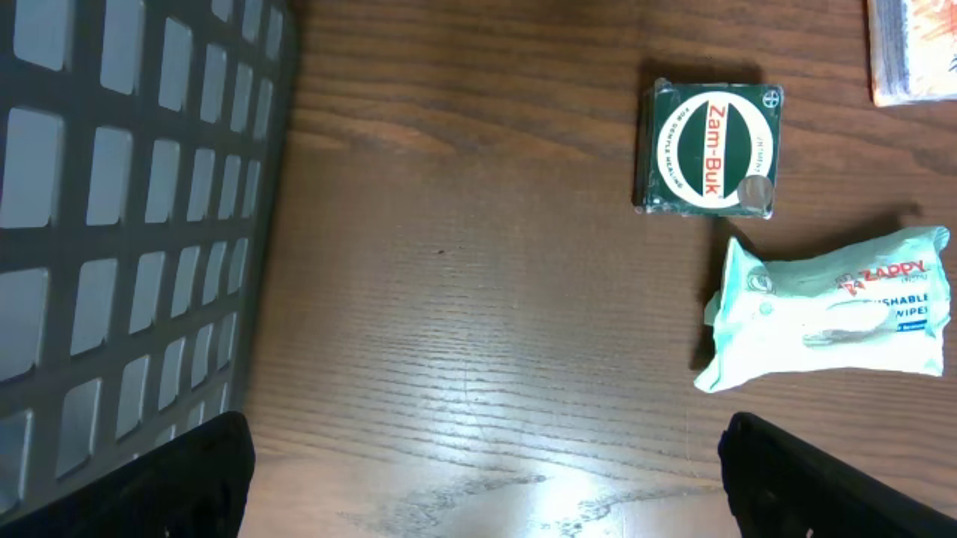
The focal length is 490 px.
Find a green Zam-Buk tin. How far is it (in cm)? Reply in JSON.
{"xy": [709, 135], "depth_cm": 23.1}
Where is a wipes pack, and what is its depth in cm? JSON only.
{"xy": [845, 308], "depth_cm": 22.4}
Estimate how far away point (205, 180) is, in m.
0.187
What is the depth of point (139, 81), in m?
0.138
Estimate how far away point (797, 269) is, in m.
0.241
